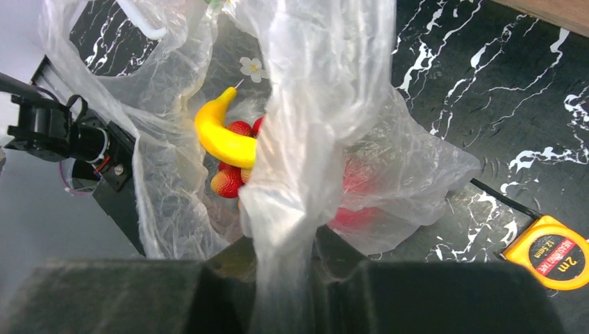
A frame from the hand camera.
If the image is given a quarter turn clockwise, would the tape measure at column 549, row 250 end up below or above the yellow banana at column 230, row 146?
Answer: below
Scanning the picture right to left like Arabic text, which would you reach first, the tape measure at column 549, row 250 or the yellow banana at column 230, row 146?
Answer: the tape measure
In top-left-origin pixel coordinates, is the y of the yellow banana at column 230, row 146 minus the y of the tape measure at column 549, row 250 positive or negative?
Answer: negative
